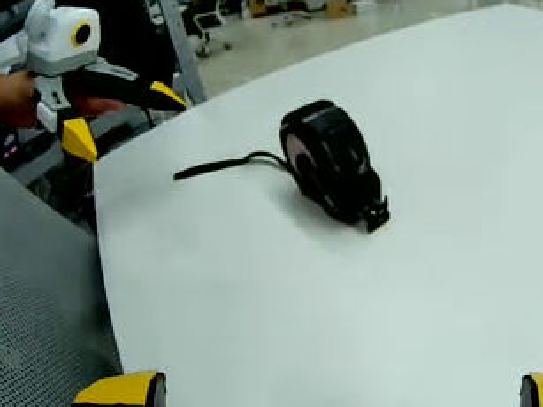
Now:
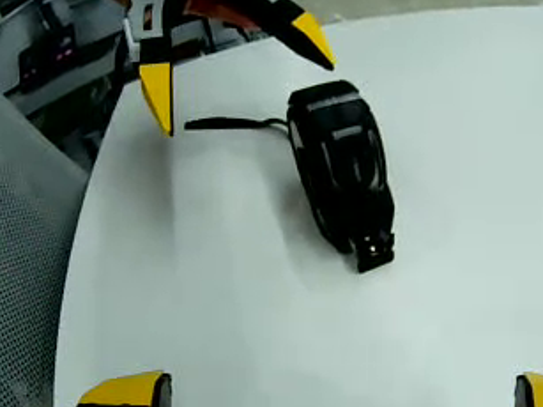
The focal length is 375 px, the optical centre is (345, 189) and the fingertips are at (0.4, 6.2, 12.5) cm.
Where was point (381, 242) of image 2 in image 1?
[378, 206]
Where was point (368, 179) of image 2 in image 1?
[358, 165]
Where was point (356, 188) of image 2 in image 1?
[351, 172]
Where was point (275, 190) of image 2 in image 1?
[276, 200]
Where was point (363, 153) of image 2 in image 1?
[354, 141]
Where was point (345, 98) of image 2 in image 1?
[328, 109]
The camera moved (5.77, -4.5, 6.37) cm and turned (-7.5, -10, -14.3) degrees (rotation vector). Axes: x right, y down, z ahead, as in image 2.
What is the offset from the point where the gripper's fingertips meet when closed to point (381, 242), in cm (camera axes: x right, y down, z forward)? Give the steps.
Same point in image 1: (378, 206)
Lens distortion: small
Without the rotation = (378, 206) rotated by (7.5, 10, 14.3) degrees = (446, 173)
Disparity in y = 173 − 242 = -69 px
Pixels from centre = 173 − 189 = -16 px
Depth = (focal length × move down − pixels from centre × move ahead) / disparity = (375 × (-4.5) − (-16) × 6.37) / (-69) = (-1687.5 − (-101.92)) / (-69) = -1585.58 / (-69) = 23.0 cm
Right of the camera = (x − centre x) × depth / focal length = (381 − 345) × 23.0 / 375 = 2.2 cm
Down from the camera = (y − centre y) × depth / focal length = (242 − 189) × 23.0 / 375 = 3.3 cm
Offset = (right, down, depth) − fingertips = (2.2, 3.3, 23.0) − (0.4, 6.2, 12.5) = (1.8, -2.9, 10.5) cm
Would the fingertips close on that exact spot? no
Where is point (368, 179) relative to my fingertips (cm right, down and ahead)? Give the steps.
Same point in image 1: (358, 165)
Lens distortion: small
Without the rotation = (358, 165) rotated by (7.5, 10, 14.3) degrees = (437, 127)
Disparity in x = 437 − 368 = 69 px
Pixels from centre = 437 − 345 = 92 px
Depth = (focal length × move right − pixels from centre × move ahead) / disparity = (375 × 5.77 − 92 × 6.37) / 69 = (2163.75 − 586.04) / 69 = 1577.71 / 69 = 22.9 cm
Right of the camera = (x − centre x) × depth / focal length = (368 − 345) × 22.9 / 375 = 1.4 cm
Down from the camera = (y − centre y) × depth / focal length = (179 − 189) × 22.9 / 375 = -0.6 cm
Offset = (right, down, depth) − fingertips = (1.4, -0.6, 22.9) − (0.4, 6.2, 12.5) = (1.0, -6.8, 10.4) cm
Would the fingertips close on that exact spot? no
